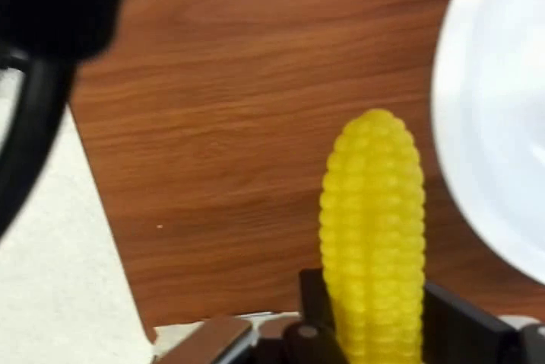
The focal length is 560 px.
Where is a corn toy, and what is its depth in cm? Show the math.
Position in the image: (371, 203)
Endpoints: (322, 267), (424, 270)
Apparent size = √((424 - 322)² + (270 - 267)²) = 102 px
True size ≈ 2.8 cm
Distance from the camera = focal length × true size / apparent size = 560 × 2.8 / 102 = 15.4 cm
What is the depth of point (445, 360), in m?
0.141
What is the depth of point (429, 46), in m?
0.292
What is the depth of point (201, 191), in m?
0.349
